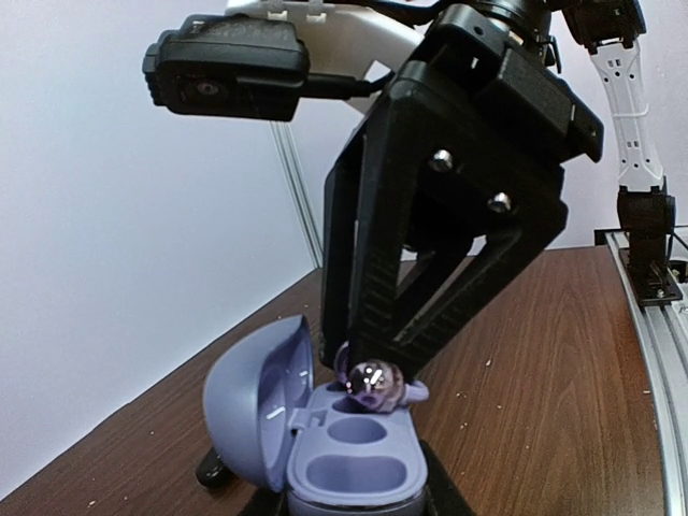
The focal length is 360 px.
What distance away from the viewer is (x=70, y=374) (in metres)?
0.452

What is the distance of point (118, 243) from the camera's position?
556 millimetres

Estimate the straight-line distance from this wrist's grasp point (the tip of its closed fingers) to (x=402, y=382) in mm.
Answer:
27

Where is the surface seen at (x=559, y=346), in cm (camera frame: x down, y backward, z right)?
(9.2, -37.3, 24.4)

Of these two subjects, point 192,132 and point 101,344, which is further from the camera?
point 192,132

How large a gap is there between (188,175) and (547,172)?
73.9cm

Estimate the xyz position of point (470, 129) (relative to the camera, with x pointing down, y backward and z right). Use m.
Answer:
(-0.036, -0.086, 0.030)

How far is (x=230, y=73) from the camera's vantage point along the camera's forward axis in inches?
3.68

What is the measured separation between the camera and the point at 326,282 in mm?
125

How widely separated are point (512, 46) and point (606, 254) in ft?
2.053

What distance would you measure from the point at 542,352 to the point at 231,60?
416 mm

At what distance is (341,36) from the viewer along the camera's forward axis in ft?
0.335

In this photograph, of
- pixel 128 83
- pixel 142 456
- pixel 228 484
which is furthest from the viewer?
pixel 128 83

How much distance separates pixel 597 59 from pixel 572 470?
1.422 feet

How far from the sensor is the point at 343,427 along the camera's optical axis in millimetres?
77

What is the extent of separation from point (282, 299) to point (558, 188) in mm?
756

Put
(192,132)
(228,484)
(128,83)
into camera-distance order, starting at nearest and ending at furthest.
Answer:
(228,484)
(128,83)
(192,132)

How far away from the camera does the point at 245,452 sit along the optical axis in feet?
0.174

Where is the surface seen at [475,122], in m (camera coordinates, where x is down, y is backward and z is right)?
(-0.039, -0.087, 0.033)

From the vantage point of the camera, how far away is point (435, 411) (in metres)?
0.345

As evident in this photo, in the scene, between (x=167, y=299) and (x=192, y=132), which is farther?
(x=192, y=132)

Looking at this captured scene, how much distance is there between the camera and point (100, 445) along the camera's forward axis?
15.76 inches

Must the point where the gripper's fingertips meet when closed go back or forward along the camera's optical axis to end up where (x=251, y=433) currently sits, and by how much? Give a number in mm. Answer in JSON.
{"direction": "back", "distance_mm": 40}

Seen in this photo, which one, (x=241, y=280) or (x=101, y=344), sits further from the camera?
(x=241, y=280)

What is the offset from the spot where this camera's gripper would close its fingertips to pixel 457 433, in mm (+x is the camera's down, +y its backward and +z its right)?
(102, -214, 97)

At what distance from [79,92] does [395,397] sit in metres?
0.735

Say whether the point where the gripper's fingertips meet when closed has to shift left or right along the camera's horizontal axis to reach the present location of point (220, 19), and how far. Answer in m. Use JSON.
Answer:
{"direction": "left", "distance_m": 0.042}
